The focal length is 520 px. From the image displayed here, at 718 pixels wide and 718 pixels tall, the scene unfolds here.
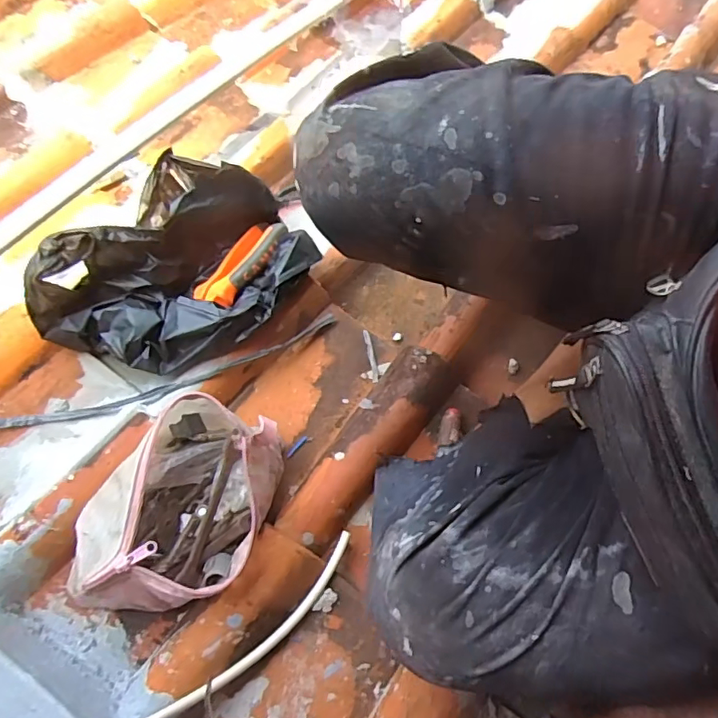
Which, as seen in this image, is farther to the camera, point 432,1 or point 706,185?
point 432,1

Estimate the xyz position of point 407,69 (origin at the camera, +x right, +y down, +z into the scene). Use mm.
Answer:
(32, -193, 351)

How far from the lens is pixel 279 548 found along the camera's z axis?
478 millimetres

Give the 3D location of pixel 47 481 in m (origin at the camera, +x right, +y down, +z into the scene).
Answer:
(-0.308, 0.121, 0.519)

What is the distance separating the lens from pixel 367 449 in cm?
53.0

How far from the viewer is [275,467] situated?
0.52 m

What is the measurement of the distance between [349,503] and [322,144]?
33.8 cm

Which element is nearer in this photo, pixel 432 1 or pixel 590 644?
pixel 590 644

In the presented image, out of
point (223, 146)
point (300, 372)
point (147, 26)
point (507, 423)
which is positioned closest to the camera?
point (507, 423)

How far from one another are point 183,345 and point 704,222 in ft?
1.54

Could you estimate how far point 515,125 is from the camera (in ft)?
1.00

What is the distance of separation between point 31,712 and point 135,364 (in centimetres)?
29.9

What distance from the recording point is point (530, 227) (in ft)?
1.04

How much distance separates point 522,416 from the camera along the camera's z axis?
0.45m

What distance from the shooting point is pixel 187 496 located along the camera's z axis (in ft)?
1.65

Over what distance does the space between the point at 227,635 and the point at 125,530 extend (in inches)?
4.97

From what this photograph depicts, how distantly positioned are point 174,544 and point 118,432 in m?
0.12

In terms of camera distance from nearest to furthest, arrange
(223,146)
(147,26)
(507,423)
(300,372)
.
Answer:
(507,423), (300,372), (223,146), (147,26)

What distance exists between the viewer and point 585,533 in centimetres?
36.8

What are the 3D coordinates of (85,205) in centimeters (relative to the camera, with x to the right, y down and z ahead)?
(-35.2, -19.9, 67.8)

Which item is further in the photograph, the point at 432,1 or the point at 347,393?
the point at 432,1

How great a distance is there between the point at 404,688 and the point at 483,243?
1.246ft

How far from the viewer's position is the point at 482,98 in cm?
31.7
